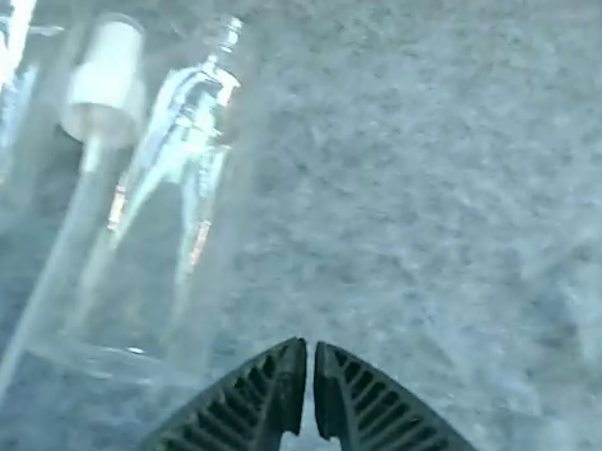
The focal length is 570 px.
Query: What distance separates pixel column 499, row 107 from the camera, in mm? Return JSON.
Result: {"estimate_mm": 213}
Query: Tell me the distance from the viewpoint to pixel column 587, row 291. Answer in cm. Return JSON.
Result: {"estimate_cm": 18.2}
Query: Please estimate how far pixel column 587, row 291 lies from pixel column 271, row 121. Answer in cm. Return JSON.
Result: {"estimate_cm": 12.1}
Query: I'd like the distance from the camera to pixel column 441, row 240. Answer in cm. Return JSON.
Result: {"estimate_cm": 18.6}
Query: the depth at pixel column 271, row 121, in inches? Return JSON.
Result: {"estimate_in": 7.9}
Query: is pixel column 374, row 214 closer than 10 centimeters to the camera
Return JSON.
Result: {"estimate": false}
